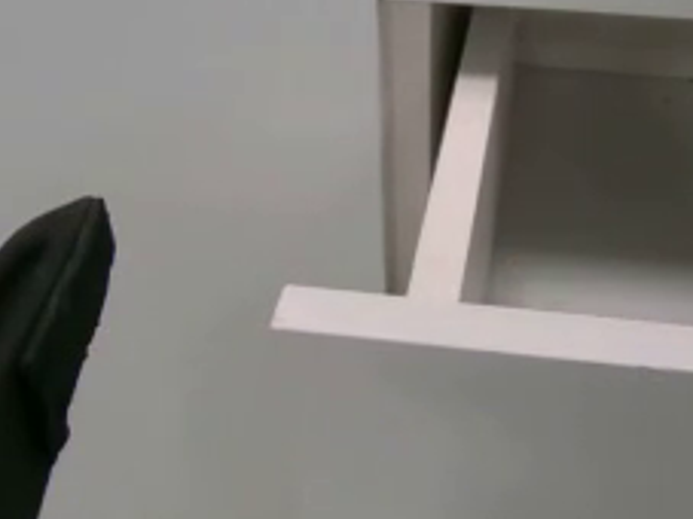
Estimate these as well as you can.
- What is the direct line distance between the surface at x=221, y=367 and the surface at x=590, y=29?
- Straight line: 32.8 centimetres.
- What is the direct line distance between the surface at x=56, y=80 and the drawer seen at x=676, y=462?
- Straight line: 32.6 centimetres.
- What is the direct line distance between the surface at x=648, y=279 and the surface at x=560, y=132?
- Straight line: 13.4 centimetres.
